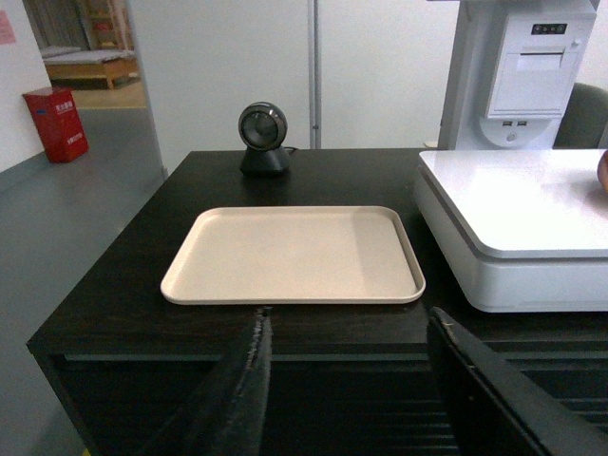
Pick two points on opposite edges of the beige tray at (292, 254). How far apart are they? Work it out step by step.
Real span ~ 30.3 cm
Edges: (176, 255), (413, 254)
Apparent span = sqrt((413 - 176)**2 + (255 - 254)**2) = 237 px
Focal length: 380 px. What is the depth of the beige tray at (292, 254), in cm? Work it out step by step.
Distance from the camera = focal length * real span / apparent span = 380 * 30.3 / 237 = 48.6 cm
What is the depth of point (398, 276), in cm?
45.9
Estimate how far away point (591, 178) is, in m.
0.496
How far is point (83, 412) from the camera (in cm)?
42.7
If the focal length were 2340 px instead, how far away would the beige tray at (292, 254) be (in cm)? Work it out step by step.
Distance from the camera = focal length * real span / apparent span = 2340 * 30.3 / 237 = 299.2 cm
